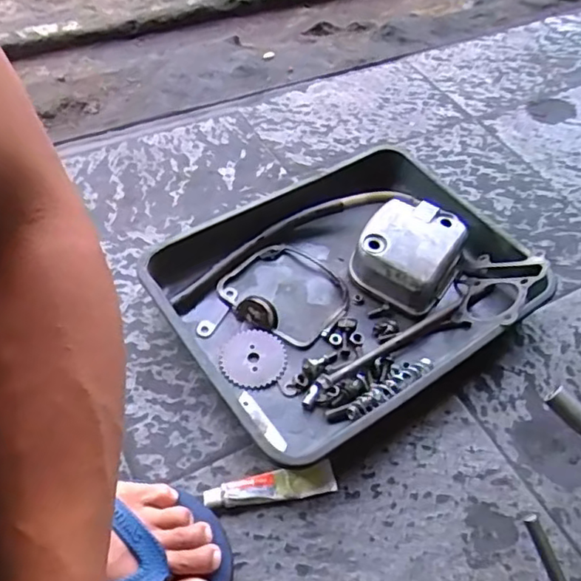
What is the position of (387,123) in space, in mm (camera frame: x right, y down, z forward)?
(135, -231, 818)

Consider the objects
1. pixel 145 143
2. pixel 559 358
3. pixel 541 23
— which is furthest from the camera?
pixel 541 23

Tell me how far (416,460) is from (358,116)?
50.0cm

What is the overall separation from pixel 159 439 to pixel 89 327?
0.905 ft

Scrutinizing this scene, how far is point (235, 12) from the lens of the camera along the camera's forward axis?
1.093 m

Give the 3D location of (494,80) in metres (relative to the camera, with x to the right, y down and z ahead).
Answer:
(0.312, -0.319, 0.898)

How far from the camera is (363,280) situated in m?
0.617

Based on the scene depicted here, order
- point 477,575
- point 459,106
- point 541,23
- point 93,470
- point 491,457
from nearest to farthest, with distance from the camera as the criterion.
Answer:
point 93,470 < point 477,575 < point 491,457 < point 459,106 < point 541,23

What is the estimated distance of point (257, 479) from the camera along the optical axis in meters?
0.494

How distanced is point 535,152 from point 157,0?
2.384 feet

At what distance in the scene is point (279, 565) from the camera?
0.465 m

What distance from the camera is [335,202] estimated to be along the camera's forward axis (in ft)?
2.193

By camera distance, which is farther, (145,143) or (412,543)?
(145,143)

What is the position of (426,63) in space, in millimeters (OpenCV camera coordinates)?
(214, -357, 928)

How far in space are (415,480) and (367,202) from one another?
31.3cm

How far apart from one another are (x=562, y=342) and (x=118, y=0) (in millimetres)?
974

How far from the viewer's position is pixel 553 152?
2.638ft

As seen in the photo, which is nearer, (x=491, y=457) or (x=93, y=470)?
(x=93, y=470)

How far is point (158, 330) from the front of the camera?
1.952 ft

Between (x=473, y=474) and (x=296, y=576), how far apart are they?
0.178m

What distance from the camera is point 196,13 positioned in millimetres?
1073

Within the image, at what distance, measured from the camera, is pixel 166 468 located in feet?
1.678

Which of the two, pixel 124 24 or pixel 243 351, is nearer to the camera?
pixel 243 351
